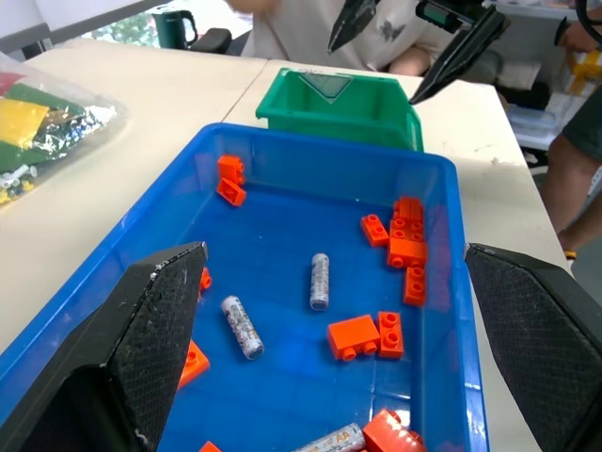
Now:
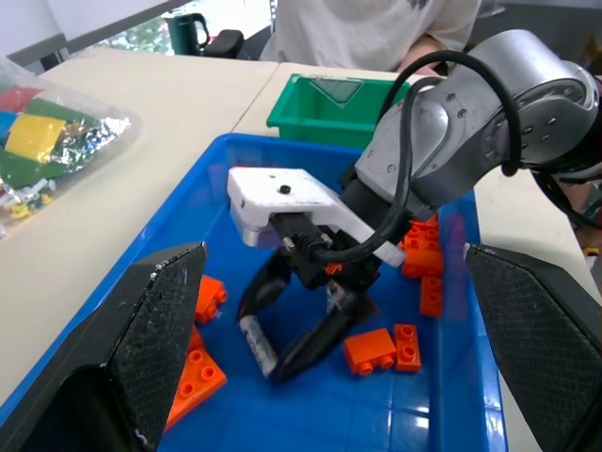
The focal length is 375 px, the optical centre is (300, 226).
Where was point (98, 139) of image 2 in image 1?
[82, 127]
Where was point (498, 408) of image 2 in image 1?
[477, 388]
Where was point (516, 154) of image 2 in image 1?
moved
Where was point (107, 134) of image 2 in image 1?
[92, 122]
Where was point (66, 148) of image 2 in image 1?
[49, 134]
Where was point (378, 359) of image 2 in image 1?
[362, 345]
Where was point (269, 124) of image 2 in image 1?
[258, 115]
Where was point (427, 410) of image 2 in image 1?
[409, 396]
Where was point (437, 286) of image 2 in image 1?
[421, 276]
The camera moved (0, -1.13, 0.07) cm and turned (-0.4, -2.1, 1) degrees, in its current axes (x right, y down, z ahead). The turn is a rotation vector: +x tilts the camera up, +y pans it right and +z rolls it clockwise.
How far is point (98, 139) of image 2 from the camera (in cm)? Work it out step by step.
Same point in image 1: (82, 127)
Lens distortion: small
With the camera's turn undone = (82, 127) rotated by (0.4, 2.1, -1) degrees = (98, 130)
Parallax in y = 130 - 139 = -9 px, too small to triangulate
Depth: about 43.5 cm
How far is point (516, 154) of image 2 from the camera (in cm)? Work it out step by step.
Same point in image 1: it moved, so can't triangulate
Depth: about 19.8 cm
